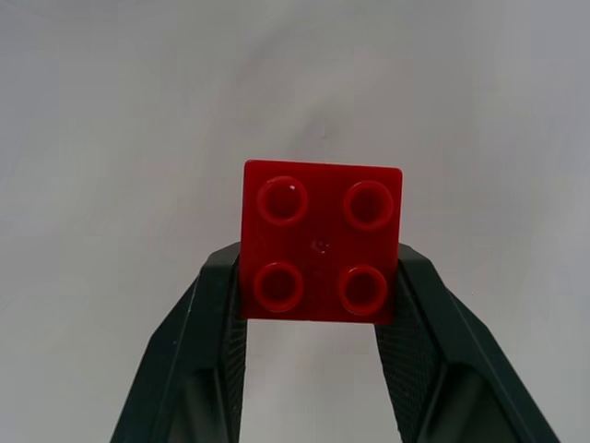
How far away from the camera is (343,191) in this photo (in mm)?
76

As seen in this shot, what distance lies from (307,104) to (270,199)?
0.333ft

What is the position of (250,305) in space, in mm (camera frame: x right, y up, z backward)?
(-8, -18, -77)

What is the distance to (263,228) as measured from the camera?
0.076m

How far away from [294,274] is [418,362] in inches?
1.10

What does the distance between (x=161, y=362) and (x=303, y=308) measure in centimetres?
2.9

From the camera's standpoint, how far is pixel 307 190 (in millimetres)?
76

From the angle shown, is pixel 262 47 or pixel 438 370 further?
pixel 262 47

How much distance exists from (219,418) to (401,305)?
0.040 metres

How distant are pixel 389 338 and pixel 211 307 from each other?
0.040 m

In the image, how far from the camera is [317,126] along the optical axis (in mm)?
161

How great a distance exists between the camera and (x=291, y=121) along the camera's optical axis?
0.161 meters

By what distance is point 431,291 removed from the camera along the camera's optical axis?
0.069 meters

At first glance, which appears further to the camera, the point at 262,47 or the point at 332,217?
the point at 262,47

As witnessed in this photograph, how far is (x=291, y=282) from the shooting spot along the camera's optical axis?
0.075 metres

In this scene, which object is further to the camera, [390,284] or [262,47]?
[262,47]

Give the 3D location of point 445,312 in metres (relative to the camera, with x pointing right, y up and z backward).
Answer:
(0.028, -0.016, -0.064)

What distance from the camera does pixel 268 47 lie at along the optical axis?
17.1cm

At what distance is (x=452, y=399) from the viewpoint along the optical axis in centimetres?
6.0

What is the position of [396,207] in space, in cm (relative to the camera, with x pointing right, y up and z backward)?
(2.3, 0.3, -7.5)

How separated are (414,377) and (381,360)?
2.0 centimetres
